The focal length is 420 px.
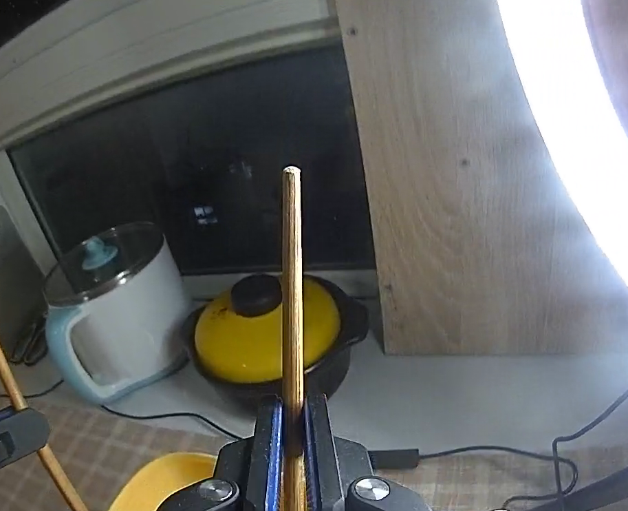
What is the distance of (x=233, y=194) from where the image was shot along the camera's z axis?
0.545 m

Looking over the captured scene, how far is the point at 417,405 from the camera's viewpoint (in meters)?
0.383

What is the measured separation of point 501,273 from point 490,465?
0.175 m

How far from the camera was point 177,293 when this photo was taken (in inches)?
19.02

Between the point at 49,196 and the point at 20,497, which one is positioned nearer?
the point at 20,497

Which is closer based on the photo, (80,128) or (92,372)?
(92,372)

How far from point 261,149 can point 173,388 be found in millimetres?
304

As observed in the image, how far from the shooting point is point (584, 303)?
0.360 meters

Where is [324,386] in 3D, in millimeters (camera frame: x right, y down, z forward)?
(10, 122, 384)

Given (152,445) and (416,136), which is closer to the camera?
(416,136)

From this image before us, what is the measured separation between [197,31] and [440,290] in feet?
1.151

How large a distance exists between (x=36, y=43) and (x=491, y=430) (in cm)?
67.2

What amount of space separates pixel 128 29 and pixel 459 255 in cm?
41.0

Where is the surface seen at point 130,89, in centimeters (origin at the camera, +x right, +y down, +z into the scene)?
(-21.0, -19.9, 43.6)

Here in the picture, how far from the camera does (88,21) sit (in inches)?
14.91

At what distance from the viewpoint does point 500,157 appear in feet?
1.082

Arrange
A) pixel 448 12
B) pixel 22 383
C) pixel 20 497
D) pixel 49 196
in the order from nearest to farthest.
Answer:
1. pixel 448 12
2. pixel 20 497
3. pixel 22 383
4. pixel 49 196

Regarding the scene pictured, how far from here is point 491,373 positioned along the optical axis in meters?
0.395

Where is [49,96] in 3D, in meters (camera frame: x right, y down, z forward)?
(-0.331, -0.213, 0.438)

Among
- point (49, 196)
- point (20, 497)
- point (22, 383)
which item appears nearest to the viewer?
point (20, 497)

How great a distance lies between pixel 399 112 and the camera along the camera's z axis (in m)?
0.338

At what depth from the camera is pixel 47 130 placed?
0.538 meters

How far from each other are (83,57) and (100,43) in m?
0.032
